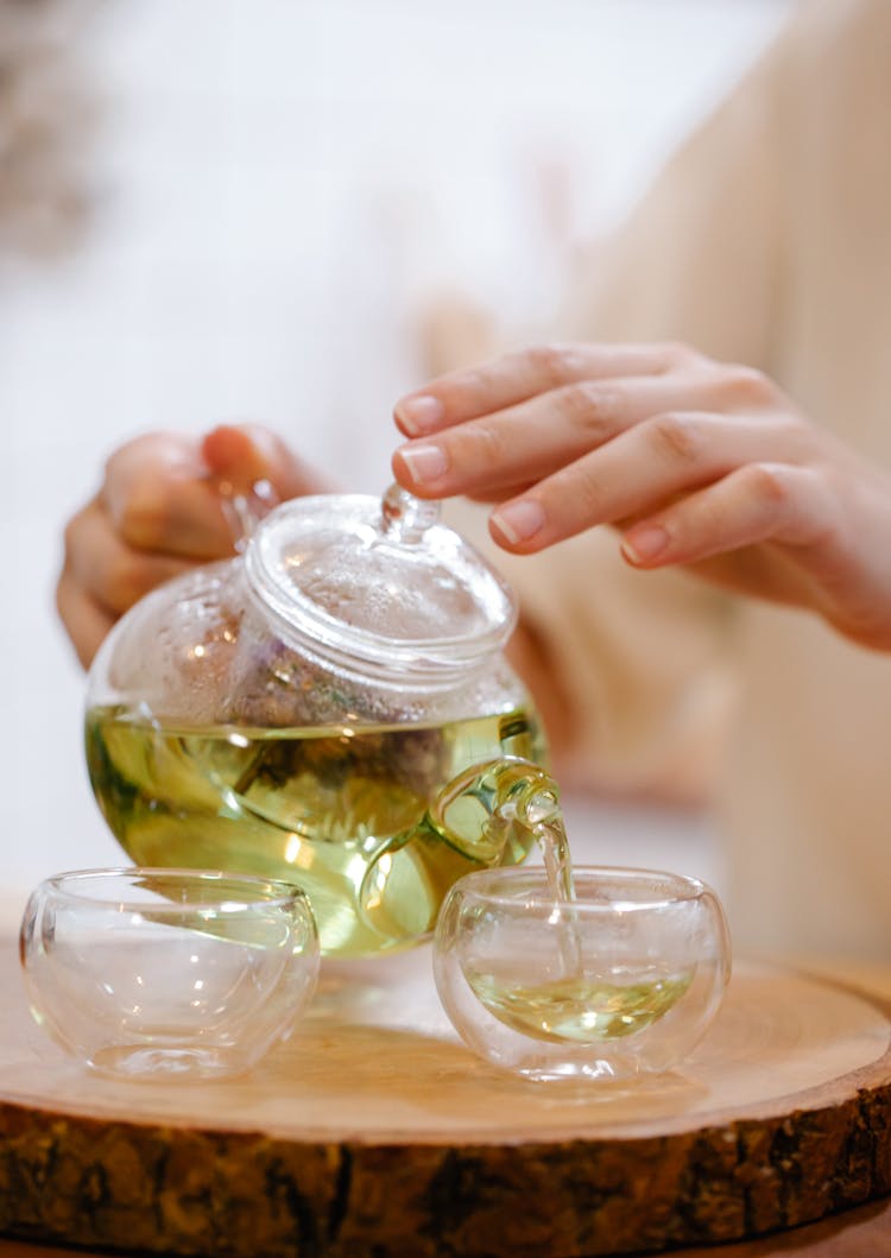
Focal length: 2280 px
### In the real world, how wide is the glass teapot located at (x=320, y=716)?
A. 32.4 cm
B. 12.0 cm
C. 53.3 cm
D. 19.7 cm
B

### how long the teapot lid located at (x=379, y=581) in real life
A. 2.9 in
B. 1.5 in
A

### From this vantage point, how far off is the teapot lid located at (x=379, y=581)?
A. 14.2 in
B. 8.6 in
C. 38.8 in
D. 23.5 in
D

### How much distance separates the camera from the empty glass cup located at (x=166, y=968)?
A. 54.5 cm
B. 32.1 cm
A

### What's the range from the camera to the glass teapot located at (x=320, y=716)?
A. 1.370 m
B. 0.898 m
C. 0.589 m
C

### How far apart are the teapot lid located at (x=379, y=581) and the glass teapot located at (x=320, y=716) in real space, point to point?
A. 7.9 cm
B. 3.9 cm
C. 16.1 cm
B

